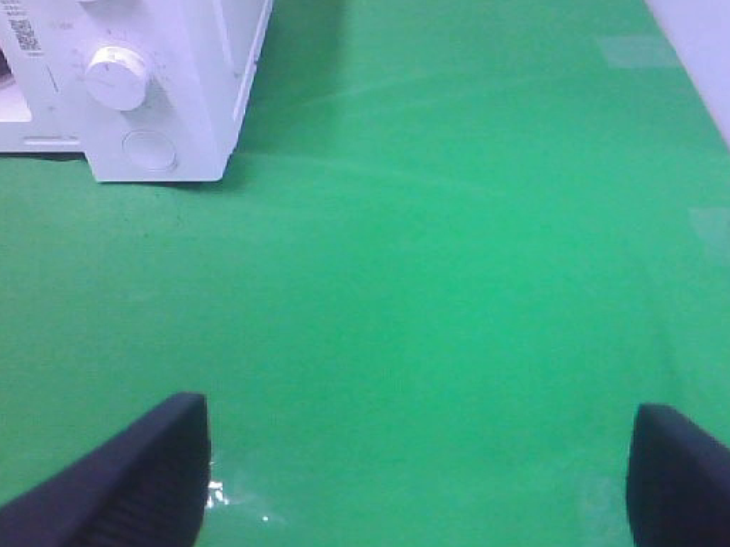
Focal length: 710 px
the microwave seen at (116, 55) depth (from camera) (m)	0.434
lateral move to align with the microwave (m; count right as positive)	-0.181
